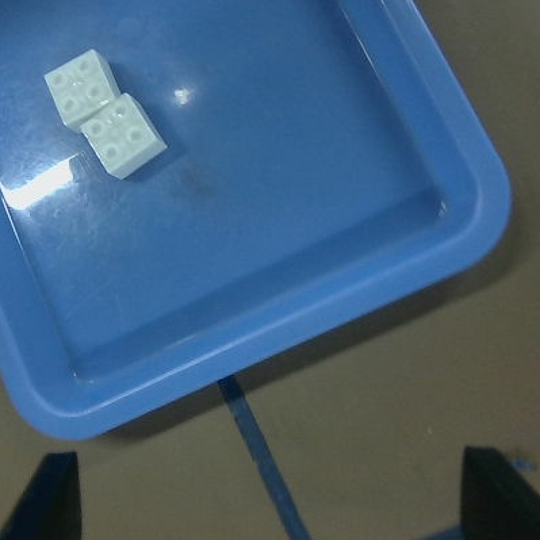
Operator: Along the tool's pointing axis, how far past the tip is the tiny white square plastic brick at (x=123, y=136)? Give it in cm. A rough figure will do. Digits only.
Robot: 18
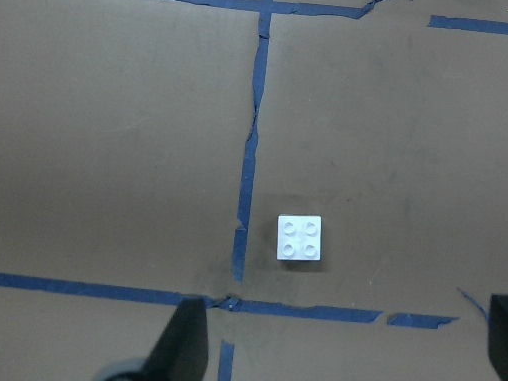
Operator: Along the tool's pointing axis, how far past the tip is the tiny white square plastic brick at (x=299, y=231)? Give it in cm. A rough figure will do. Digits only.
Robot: 18
